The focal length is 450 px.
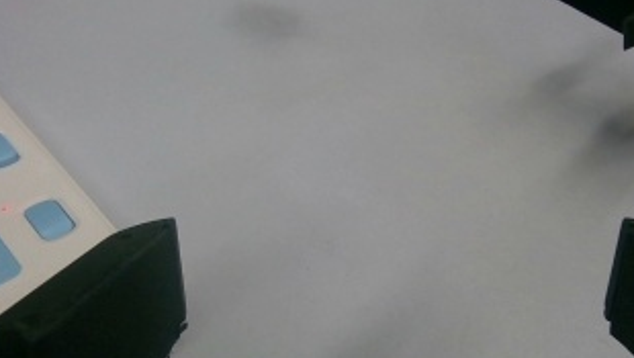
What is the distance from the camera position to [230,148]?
257 mm

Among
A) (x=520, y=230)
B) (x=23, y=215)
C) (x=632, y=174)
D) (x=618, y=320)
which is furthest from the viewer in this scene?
(x=632, y=174)

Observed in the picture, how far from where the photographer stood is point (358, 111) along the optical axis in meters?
0.304

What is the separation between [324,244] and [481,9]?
36.1cm

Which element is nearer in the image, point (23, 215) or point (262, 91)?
point (23, 215)

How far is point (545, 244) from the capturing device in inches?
9.92

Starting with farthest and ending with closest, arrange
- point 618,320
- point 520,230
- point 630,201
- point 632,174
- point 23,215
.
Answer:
point 632,174 → point 630,201 → point 520,230 → point 23,215 → point 618,320

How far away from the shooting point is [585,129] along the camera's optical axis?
348mm

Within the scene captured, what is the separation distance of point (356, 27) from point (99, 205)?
25.6cm

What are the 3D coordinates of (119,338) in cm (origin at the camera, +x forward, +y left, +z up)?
(7.0, 3.0, -2.5)

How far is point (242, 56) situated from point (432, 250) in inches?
7.43

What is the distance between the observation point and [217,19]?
1.133ft

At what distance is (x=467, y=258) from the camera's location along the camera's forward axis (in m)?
0.234

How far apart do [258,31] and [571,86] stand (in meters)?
0.281

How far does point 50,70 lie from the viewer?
273 mm

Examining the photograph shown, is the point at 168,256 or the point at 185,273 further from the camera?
the point at 185,273

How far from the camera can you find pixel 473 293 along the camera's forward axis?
0.219 m

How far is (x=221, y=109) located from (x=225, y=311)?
13.3cm

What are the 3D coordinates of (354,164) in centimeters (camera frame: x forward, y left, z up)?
(26.7, -2.3, 0.8)

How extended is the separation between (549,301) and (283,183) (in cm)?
15.7

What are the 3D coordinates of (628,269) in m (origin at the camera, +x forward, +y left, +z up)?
(0.075, -0.057, -0.016)

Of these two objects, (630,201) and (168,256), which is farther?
(630,201)

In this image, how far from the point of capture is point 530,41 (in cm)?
43.5
